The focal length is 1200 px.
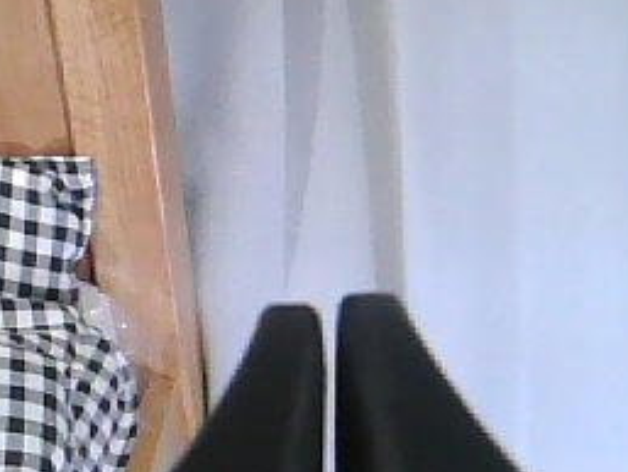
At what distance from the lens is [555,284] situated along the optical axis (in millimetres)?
971

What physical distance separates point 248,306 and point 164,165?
176 mm

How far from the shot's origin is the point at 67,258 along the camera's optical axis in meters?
0.861

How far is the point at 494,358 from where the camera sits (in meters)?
0.992

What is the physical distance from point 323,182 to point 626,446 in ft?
1.099

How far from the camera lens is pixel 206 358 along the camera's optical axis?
1.010 meters

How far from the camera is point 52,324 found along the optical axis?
0.825 meters

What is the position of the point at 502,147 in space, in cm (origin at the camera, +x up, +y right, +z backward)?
(6.6, 14.3, -91.8)

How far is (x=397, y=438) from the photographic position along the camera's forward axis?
0.302 ft

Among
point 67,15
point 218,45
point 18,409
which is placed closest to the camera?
point 18,409

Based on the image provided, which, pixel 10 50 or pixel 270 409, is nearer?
pixel 270 409

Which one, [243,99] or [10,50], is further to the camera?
[243,99]

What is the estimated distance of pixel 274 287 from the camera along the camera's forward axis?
99.7 centimetres

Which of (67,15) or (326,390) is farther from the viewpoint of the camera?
(67,15)

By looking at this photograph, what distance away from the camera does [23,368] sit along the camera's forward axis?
0.753m

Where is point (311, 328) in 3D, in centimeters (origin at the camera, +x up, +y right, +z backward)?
(-0.8, 0.0, -11.3)

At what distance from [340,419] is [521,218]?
0.858 metres

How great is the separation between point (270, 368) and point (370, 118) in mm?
803

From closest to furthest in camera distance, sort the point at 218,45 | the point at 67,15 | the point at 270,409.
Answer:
1. the point at 270,409
2. the point at 67,15
3. the point at 218,45

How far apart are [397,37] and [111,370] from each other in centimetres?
30.2

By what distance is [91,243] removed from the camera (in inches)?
34.87

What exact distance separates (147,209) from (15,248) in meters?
0.094

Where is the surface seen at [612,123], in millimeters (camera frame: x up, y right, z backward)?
(84, 224, -909)
